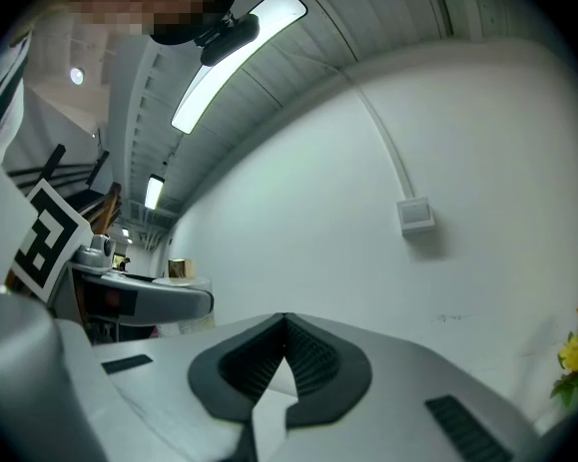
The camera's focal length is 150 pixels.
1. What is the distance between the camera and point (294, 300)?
52.1cm
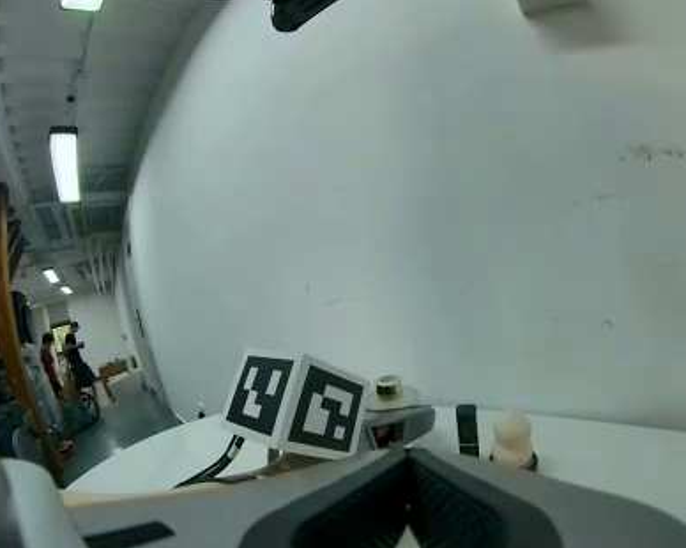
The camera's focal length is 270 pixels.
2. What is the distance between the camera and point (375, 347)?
45.1cm
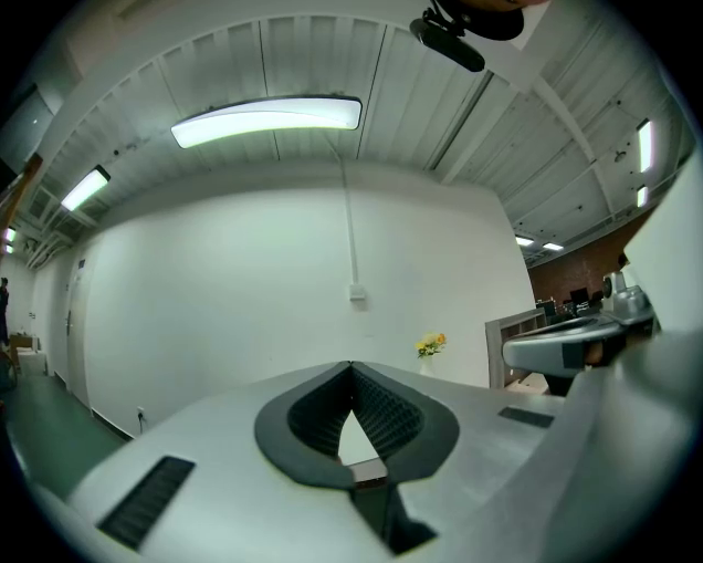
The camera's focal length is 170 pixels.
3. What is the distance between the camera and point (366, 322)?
100.0cm
